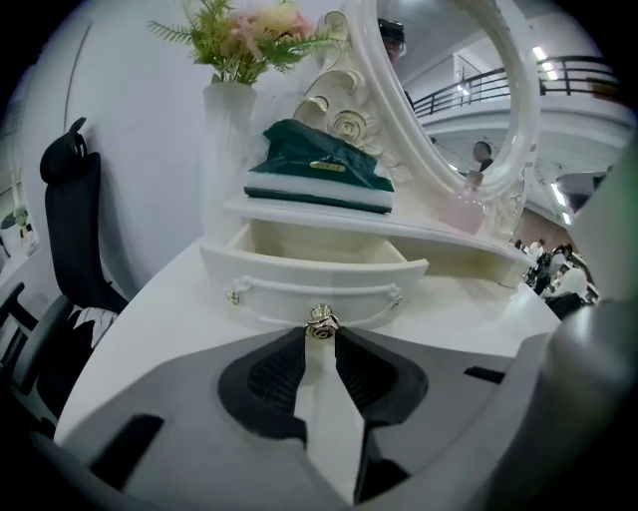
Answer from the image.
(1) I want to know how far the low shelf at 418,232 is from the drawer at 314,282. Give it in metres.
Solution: About 0.122 metres
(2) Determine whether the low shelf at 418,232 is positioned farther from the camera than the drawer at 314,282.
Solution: Yes
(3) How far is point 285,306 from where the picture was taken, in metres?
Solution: About 0.113 metres
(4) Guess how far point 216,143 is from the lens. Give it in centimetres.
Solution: About 14.6 centimetres
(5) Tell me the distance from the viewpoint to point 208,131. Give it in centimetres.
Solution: About 13.7 centimetres
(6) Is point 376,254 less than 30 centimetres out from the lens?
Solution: Yes
